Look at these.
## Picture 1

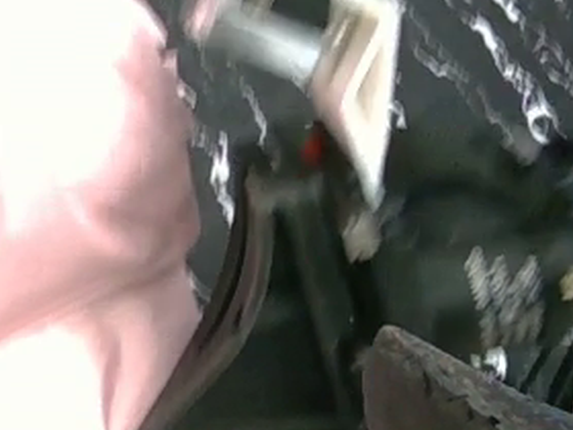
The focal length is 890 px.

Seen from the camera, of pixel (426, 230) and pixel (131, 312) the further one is pixel (131, 312).
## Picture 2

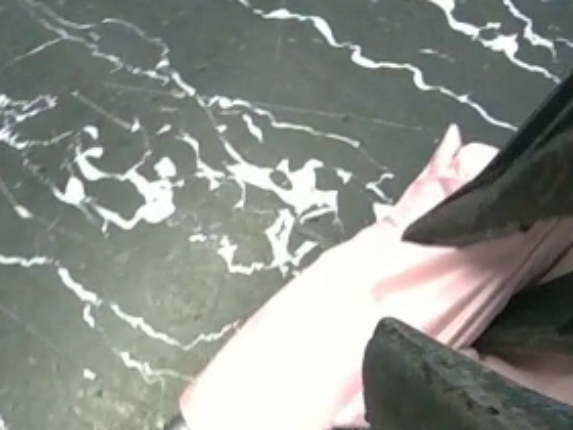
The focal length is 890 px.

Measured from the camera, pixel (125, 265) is 304 mm away.
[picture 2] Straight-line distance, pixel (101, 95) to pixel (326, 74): 84 mm.
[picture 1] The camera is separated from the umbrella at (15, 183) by 233 mm.
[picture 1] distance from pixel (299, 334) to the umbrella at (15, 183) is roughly 90 mm
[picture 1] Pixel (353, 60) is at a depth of 230 mm.
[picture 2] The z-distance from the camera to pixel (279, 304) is 257 mm.
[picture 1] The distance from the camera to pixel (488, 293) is 246 mm.
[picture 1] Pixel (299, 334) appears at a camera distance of 256 mm.
